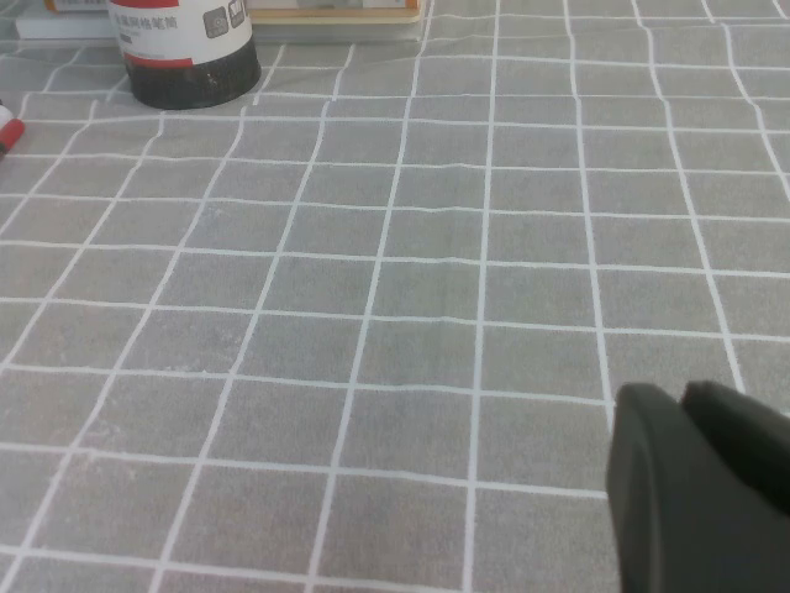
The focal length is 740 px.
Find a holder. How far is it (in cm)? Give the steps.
Location: (183, 51)
Endpoints: (121, 54), (256, 54)
Size in pixels = 256 - 121 = 135 px
Real size: about 8.1 cm
Depth = focal length * real size / size in pixels = 740 * 8.1 / 135 = 44.4 cm
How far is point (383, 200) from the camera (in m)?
0.383
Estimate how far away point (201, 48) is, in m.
0.445
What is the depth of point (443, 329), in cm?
31.2
